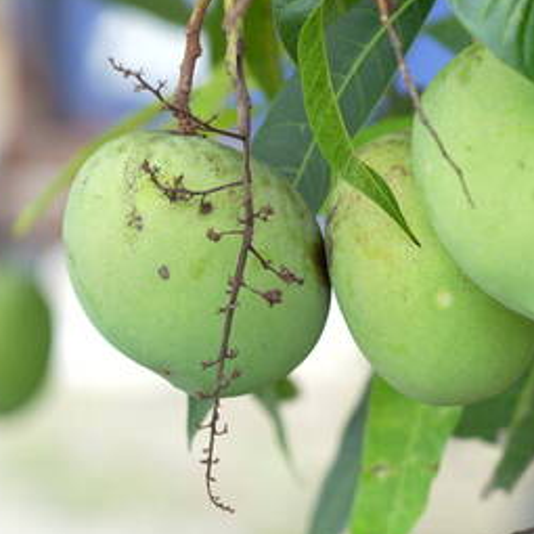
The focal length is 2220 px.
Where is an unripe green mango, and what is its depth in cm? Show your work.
Pixel: (417, 296)
Endpoints: (342, 181), (484, 396)
Size in pixels = sqrt((484 - 342)**2 + (396 - 181)**2) = 258 px
True size ~ 9.5 cm
Distance = focal length * true size / size in pixels = 2220 * 9.5 / 258 = 81.7 cm
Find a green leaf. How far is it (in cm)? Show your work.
Pixel: (336, 122)
Endpoints: (300, 32), (417, 243)
Size in pixels = sqrt((417 - 300)**2 + (243 - 32)**2) = 241 px
True size ~ 8.6 cm
Distance = focal length * true size / size in pixels = 2220 * 8.6 / 241 = 79.2 cm
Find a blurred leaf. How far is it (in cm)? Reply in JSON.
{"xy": [348, 84], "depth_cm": 85.9}
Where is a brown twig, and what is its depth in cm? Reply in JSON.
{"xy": [193, 53], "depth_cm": 80.6}
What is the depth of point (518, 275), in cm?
76.1
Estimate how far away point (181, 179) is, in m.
0.804
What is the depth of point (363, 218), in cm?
82.1
